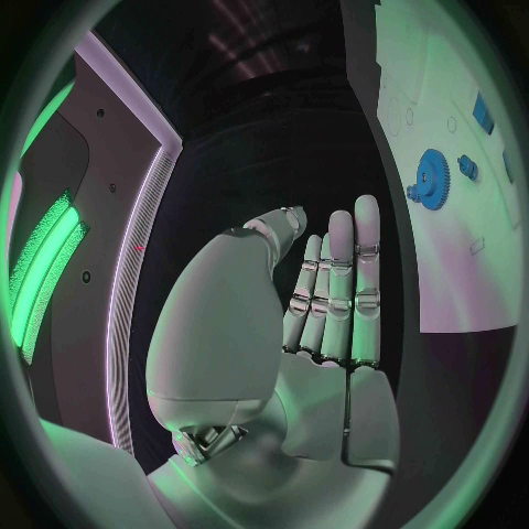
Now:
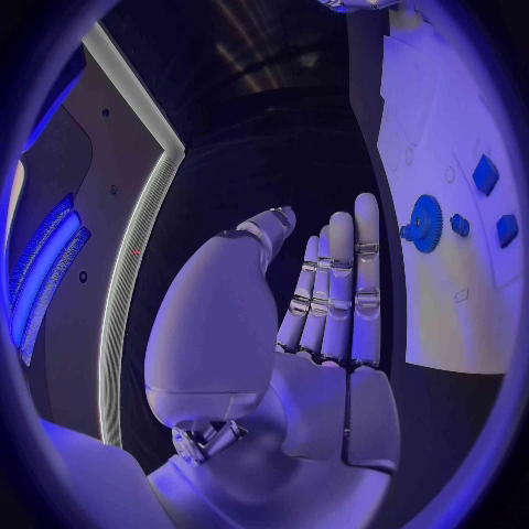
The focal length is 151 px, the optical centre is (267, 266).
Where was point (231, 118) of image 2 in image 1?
[228, 107]
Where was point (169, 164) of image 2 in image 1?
[166, 158]
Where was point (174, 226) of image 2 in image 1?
[175, 218]
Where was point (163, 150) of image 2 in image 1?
[160, 144]
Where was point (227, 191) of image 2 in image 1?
[227, 178]
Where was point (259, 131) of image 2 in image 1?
[256, 117]
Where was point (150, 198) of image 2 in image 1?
[150, 194]
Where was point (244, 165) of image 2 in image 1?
[242, 152]
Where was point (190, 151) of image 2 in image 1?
[187, 143]
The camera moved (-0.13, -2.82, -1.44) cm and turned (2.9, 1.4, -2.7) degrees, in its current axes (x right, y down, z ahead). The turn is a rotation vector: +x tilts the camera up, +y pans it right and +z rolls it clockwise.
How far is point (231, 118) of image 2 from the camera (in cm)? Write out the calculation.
Match in image 1: (228, 107)
Lens distortion: too large to triangulate
Depth ≈ 115.4 cm
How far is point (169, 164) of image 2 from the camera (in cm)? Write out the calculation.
Match in image 1: (166, 158)
Lens distortion: too large to triangulate
Depth ≈ 119.5 cm
